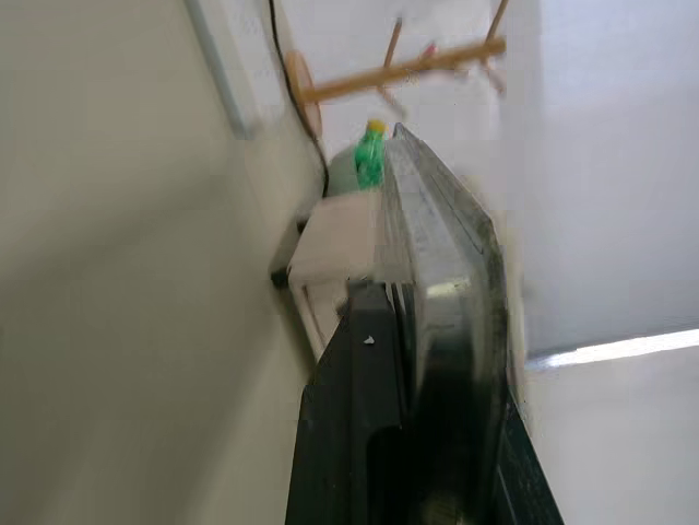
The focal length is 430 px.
Quick check: how far is the spot at pixel (269, 268) from the spot at pixel (465, 488)? Report lengths in cm.
32.4 centimeters
How much distance separates the camera from the spot at pixel (465, 488)? Report lengths in cm.
6.1 centimeters
the spot at pixel (273, 292) further than 20 centimeters from cam
Reply YES or NO.
YES
In the actual world, the spot at pixel (252, 205) is how far from the spot at pixel (257, 86)? Report lengths in cm.
10.2 centimeters
what depth is the spot at pixel (309, 243) at
Report lengths in cm.
39.5 centimeters
From the camera's point of view, is the spot at pixel (269, 268) more than 20 centimeters away? Reply YES or NO.
YES
Compute the depth of the spot at pixel (303, 247) in camera coordinates. Report lengths in cm.
39.2 centimeters
